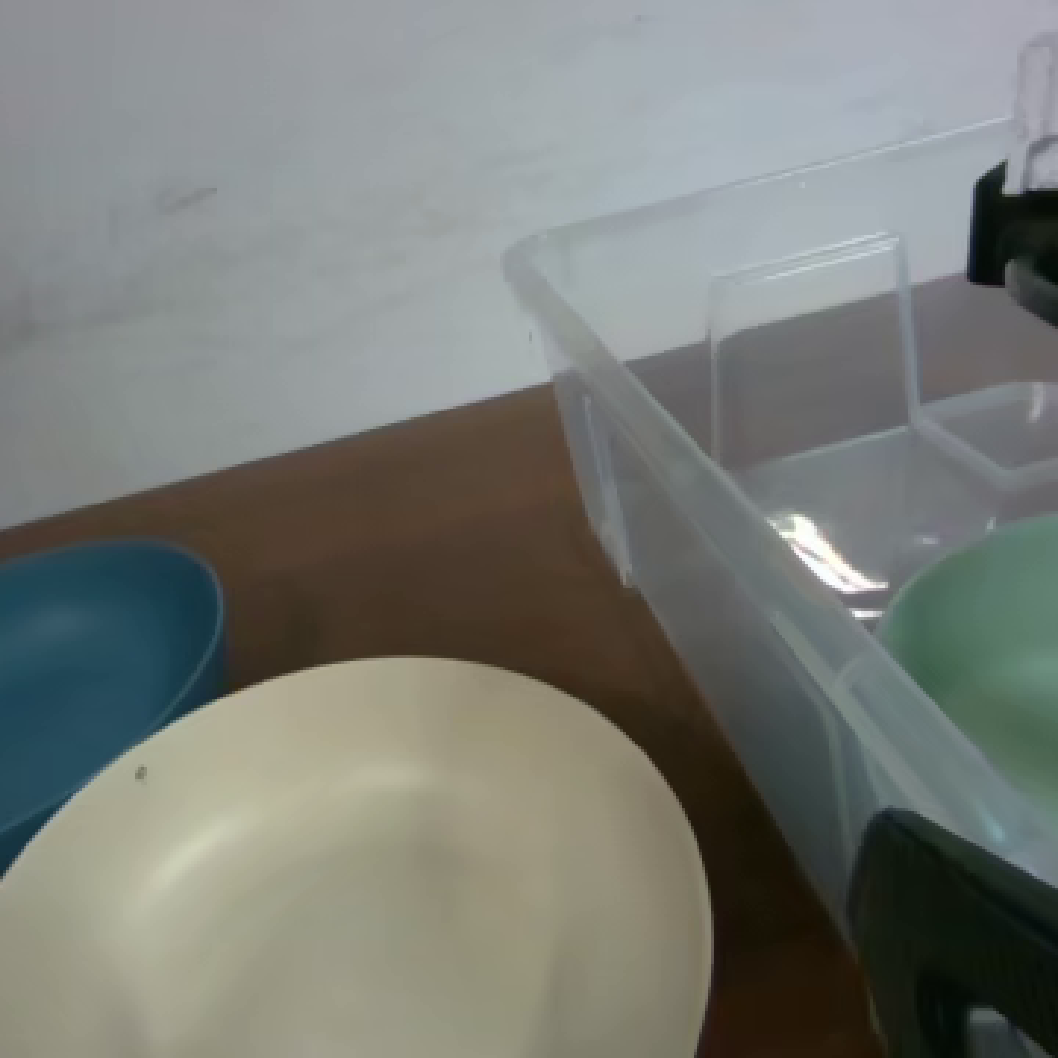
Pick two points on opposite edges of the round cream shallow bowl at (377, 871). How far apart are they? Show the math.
Actual size ≈ 19.5 cm
Edge pixels: (19, 858), (697, 858)
Apparent size = 697 - 19 = 678 px
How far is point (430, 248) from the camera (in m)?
0.574
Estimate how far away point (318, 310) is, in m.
0.583
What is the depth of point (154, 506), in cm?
60.2
